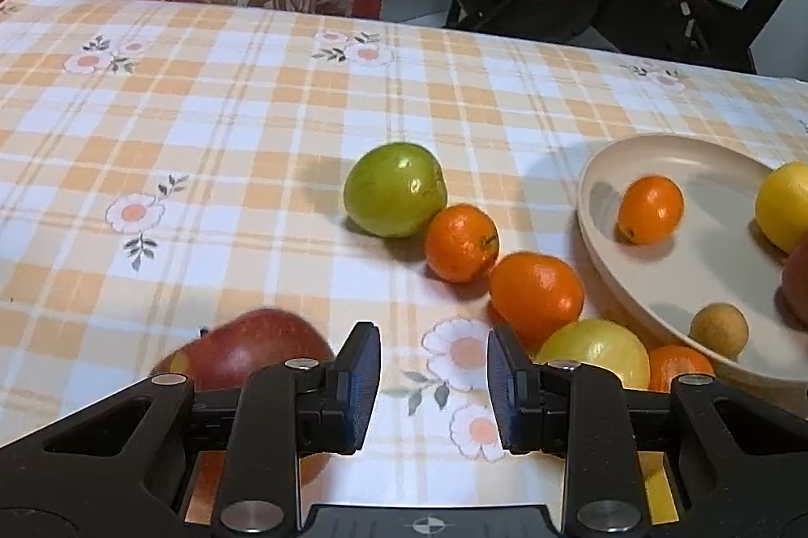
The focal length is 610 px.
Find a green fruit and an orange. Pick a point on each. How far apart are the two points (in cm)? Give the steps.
Green fruit: at (395, 189), depth ≈ 27.2 cm
Orange: at (463, 244), depth ≈ 26.3 cm
Gap across the image ≈ 3.8 cm
Depth gap = 27.2 − 26.3 = 0.9 cm
Total distance = √(gap across the image² + depth gap²) = √(3.8² + 0.9²) = 3.9 cm
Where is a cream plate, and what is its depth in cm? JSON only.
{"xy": [719, 254], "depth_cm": 31.8}
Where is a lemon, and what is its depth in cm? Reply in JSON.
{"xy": [796, 196], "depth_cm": 30.5}
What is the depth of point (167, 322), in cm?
23.2
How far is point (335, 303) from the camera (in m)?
0.259
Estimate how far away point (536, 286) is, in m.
0.246
